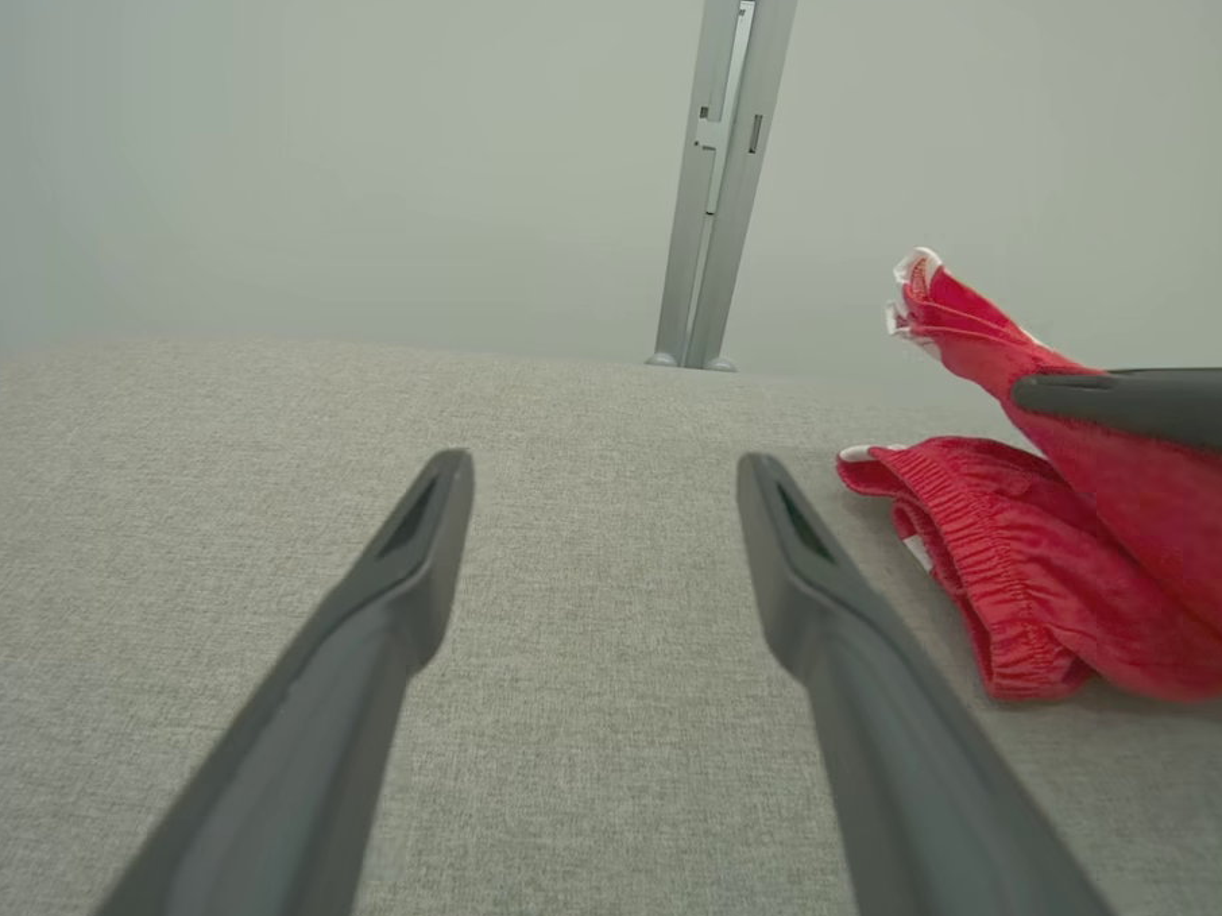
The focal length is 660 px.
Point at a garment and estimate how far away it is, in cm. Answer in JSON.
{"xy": [1180, 572], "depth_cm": 19.7}
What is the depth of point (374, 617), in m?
0.074
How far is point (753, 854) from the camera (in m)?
0.184
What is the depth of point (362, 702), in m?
0.067
